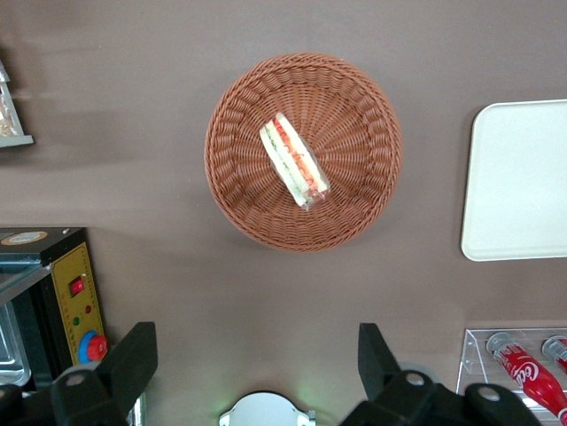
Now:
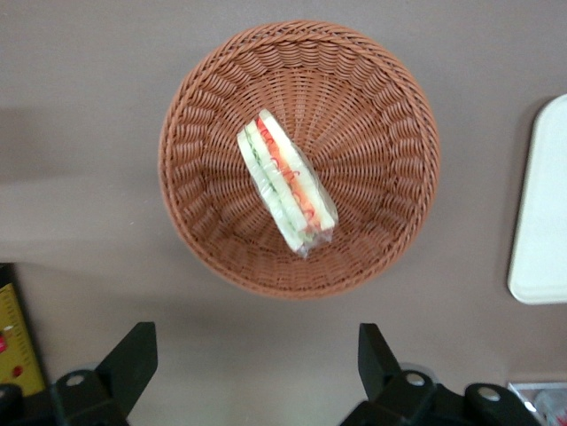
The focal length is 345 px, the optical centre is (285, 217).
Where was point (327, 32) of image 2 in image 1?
[323, 60]
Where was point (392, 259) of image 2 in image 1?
[370, 221]
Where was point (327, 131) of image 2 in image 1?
[323, 128]
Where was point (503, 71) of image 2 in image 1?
[449, 87]
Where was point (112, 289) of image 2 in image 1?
[160, 249]
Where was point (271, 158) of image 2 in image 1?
[284, 145]
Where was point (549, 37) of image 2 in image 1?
[479, 65]
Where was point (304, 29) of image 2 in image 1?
[307, 59]
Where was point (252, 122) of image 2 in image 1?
[270, 121]
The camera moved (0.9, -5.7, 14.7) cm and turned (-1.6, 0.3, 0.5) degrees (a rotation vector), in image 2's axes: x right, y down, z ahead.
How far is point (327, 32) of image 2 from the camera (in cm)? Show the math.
Same point in image 1: (323, 60)
Lens distortion: small
Without the rotation = (323, 60) rotated by (1.6, -0.3, -0.5) degrees = (320, 48)
Shift in y = 48 - 32 = 16 px
Pixels from centre = 48 - 217 = -169 px
Depth = (focal length * move down - pixels from centre * move ahead) / shift = (345 * (-5.7) - (-169) * 14.7) / 16 = (-1966.5 - (-2484.3)) / 16 = 517.8 / 16 = 32.4 cm
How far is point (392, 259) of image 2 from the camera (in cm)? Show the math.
Same point in image 1: (370, 221)
Lens distortion: small
Without the rotation = (370, 221) rotated by (1.6, -0.3, -0.5) degrees = (368, 211)
Shift in y = 211 - 259 = -48 px
Pixels from centre = 211 - 217 = -6 px
Depth = (focal length * move down - pixels from centre * move ahead) / shift = (345 * (-5.7) - (-6) * 14.7) / (-48) = (-1966.5 - (-88.2)) / (-48) = -1878.3 / (-48) = 39.1 cm
